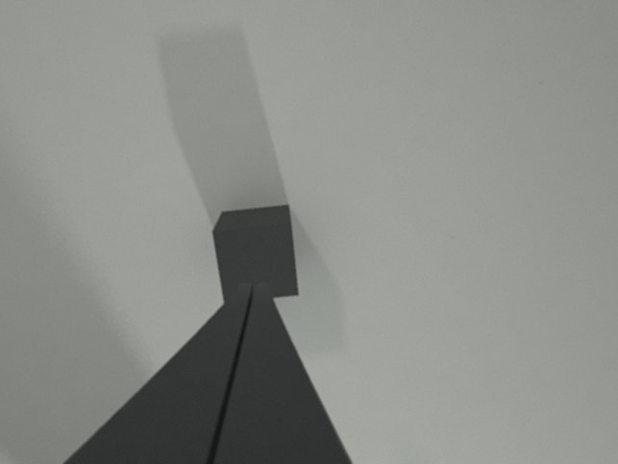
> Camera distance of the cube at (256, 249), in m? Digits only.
0.178
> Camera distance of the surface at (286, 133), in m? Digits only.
0.198
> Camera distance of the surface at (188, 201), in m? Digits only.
0.204
